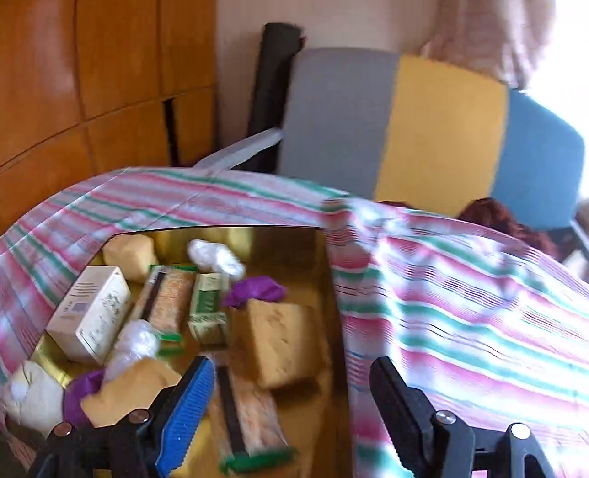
3D distance between the surface at [305, 282] and the surface at [256, 236]: 7.7 cm
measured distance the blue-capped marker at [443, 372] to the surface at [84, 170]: not in this picture
the white box at [92, 315] depth from viewpoint: 20.4 cm
depth to the brown sponge at [284, 344]: 19.9 cm
